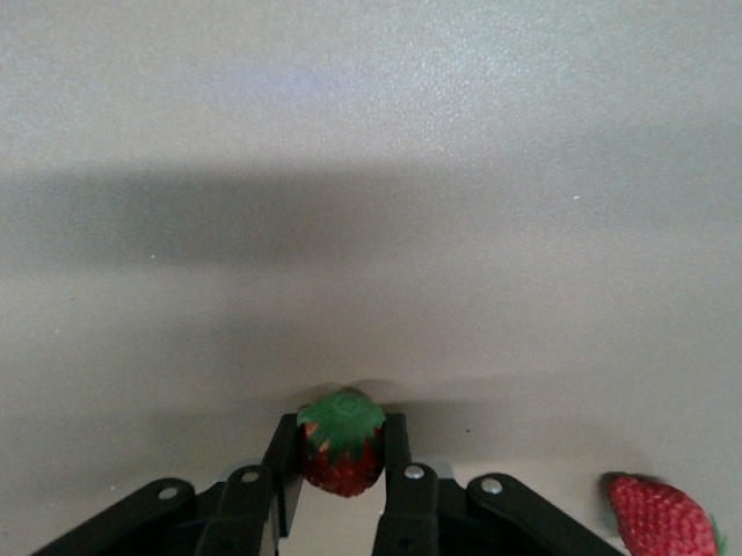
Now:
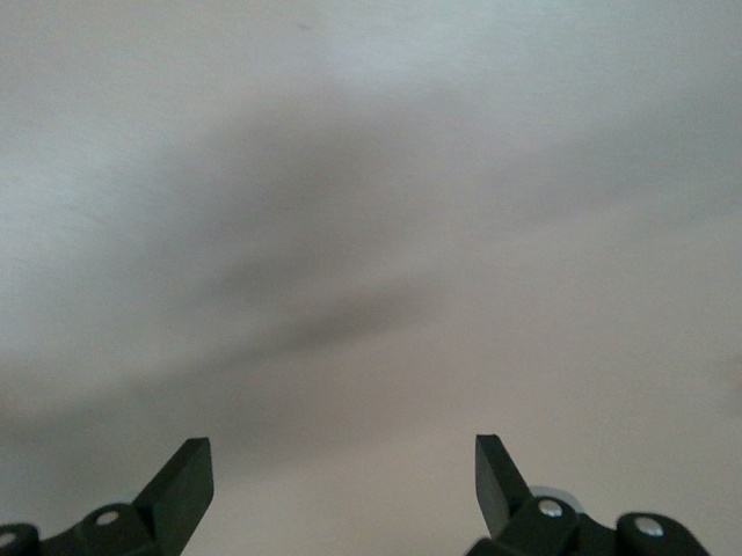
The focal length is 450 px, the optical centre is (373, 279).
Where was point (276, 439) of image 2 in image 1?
out of view
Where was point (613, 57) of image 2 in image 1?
out of view
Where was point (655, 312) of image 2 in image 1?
[439, 294]
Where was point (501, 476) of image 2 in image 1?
on the gripper
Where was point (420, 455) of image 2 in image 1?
out of view
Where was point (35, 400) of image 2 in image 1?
out of view
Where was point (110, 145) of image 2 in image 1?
out of view
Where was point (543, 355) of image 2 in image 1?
[195, 333]
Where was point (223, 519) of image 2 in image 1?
out of view
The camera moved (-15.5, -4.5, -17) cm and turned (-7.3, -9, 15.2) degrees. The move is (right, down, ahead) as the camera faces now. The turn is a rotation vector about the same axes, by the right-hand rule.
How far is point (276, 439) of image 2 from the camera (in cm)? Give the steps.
In image 1: out of view, so can't triangulate
Depth by eye ~ 36.6 cm
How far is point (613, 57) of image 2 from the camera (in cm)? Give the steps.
In image 1: out of view, so can't triangulate
Depth by eye ~ 24.7 cm
